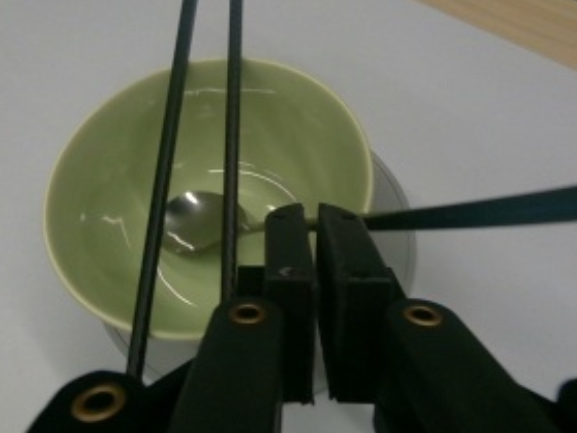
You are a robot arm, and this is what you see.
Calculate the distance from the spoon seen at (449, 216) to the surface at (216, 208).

4.6 in

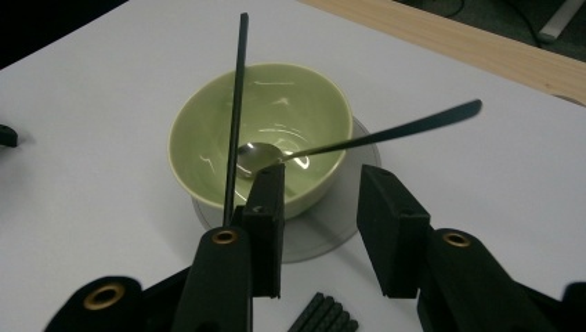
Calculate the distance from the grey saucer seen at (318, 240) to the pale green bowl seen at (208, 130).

4.6 in

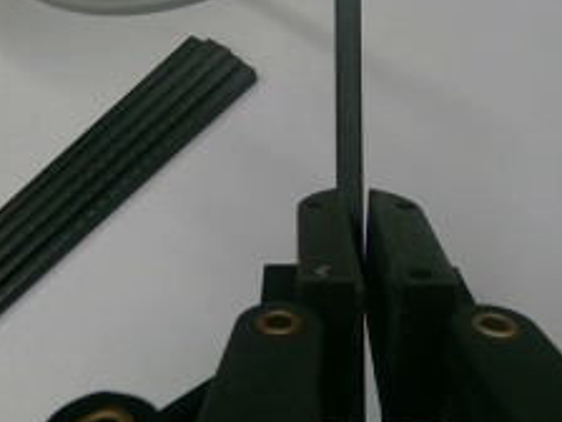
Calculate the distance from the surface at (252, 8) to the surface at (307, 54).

1.3 in

